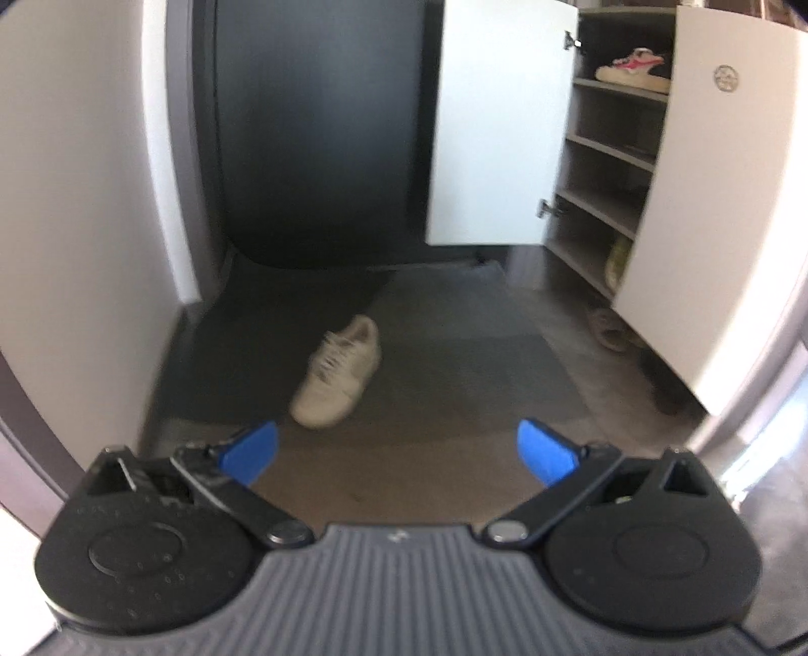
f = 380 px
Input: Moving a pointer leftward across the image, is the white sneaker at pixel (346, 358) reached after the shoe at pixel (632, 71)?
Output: Yes.
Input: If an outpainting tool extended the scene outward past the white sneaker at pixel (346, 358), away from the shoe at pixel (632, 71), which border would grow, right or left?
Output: Left.
